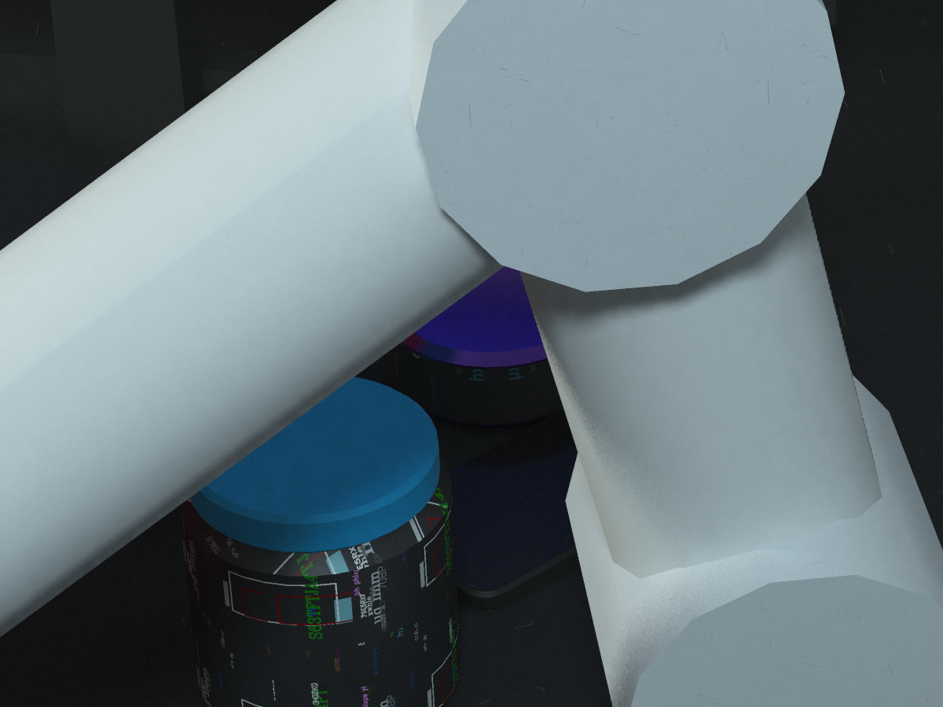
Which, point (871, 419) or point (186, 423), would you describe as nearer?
point (186, 423)

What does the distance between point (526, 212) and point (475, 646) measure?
363 millimetres

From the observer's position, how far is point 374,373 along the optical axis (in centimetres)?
124.5

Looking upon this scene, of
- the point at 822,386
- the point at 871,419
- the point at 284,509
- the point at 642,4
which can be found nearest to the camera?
the point at 642,4

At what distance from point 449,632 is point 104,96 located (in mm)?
391

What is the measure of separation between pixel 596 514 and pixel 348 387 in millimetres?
168

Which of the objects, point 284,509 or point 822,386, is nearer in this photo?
point 822,386

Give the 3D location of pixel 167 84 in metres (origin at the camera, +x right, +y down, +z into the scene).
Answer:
(-0.129, -0.114, 1.349)

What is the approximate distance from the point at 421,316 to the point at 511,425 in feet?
1.357

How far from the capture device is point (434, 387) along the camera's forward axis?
3.950 ft

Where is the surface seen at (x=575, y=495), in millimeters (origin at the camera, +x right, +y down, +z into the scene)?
(31, 42, 944)

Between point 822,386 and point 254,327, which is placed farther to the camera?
point 822,386

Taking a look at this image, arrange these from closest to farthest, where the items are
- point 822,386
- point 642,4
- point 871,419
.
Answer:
point 642,4 → point 822,386 → point 871,419

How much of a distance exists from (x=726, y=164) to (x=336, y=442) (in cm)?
29.9

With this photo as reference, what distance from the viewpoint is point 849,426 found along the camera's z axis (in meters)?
0.858

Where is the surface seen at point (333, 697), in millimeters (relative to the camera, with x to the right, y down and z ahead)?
(-45, 112, 1039)

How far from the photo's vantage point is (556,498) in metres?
1.159

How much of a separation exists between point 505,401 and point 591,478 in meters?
0.329

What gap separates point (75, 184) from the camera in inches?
53.30

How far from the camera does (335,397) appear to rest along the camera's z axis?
1.057m

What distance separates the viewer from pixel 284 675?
1035 millimetres

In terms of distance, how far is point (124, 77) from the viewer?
1.352 m

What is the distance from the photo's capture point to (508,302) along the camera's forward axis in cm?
121.9
